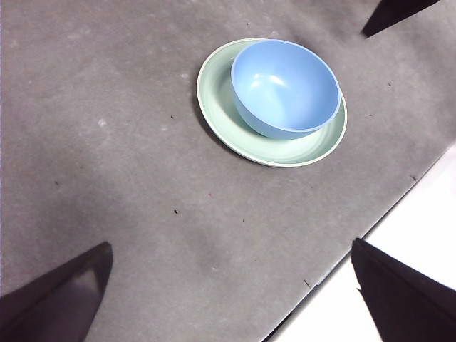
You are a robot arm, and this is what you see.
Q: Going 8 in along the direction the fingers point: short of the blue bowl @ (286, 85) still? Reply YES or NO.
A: YES.
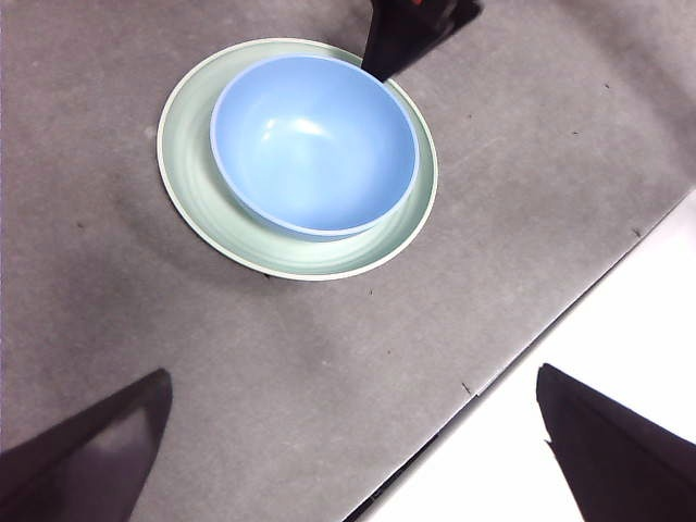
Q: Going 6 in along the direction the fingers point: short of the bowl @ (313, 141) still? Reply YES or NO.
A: YES.
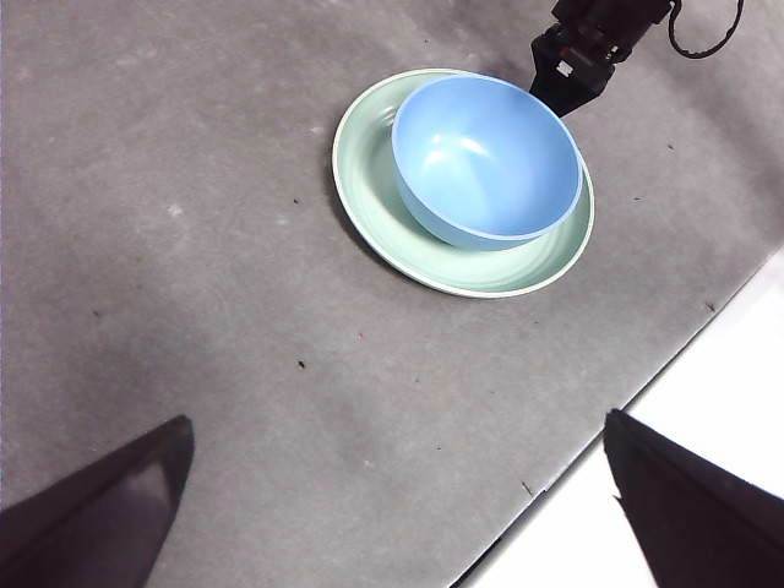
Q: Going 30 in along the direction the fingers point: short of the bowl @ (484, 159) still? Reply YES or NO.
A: NO.
